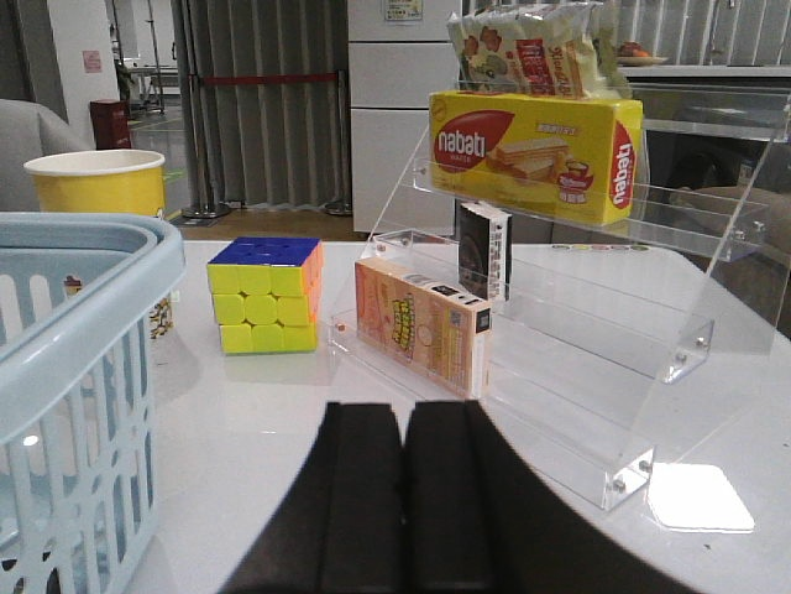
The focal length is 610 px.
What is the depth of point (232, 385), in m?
0.534
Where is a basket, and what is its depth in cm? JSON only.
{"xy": [78, 475], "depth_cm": 25.6}
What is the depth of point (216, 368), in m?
0.563
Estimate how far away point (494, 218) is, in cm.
48.2
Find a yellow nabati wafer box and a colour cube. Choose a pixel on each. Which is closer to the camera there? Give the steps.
Yellow nabati wafer box: pixel (553, 157), depth ~ 48.1 cm
Colour cube: pixel (265, 279), depth ~ 55.6 cm
Comparison: 48.1 < 55.6
Answer: yellow nabati wafer box
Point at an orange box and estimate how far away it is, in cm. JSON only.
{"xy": [429, 324], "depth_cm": 50.9}
